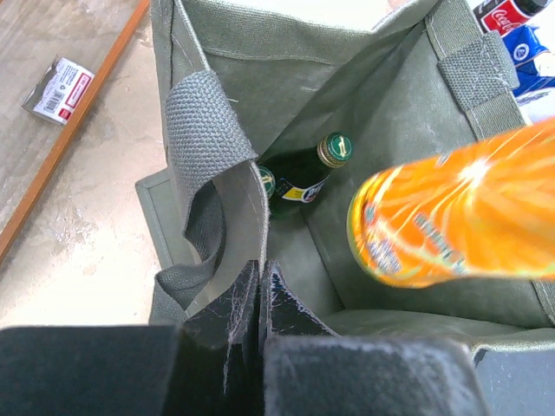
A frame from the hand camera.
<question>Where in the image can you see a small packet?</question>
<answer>(59, 88)</answer>
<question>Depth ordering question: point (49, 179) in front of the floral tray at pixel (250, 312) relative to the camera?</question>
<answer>I don't see the floral tray anywhere in the frame.</answer>
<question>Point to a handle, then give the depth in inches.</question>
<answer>(204, 130), 5.0 inches</answer>
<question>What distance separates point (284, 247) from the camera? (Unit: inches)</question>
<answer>I'd estimate 17.4 inches.</answer>
